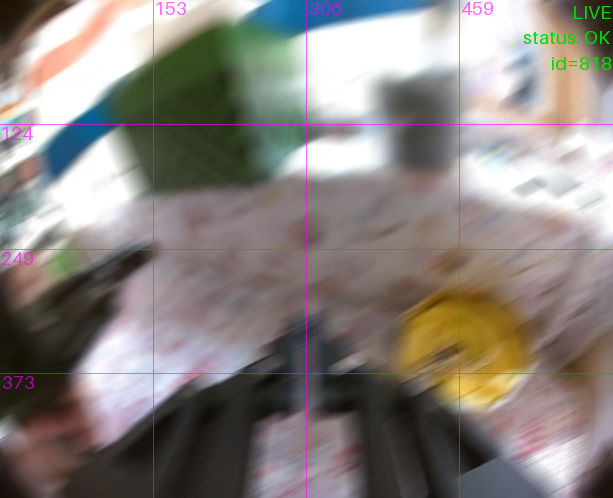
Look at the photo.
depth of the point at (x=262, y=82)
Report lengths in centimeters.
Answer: 14.0cm
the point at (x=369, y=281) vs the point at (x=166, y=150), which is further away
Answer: the point at (x=369, y=281)
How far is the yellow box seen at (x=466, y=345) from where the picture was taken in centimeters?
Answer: 15.9cm
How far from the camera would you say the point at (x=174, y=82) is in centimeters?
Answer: 12.2cm
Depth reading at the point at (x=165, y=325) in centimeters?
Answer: 23.8cm
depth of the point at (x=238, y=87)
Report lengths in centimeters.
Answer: 12.0cm
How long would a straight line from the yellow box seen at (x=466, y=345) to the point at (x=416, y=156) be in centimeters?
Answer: 16.3cm
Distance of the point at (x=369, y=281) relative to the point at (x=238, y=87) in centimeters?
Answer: 20.4cm
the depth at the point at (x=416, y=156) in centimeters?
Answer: 15.2cm
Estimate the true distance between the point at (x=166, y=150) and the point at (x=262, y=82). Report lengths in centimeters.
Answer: 10.7cm
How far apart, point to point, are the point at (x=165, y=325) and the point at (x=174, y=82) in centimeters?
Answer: 25.4cm
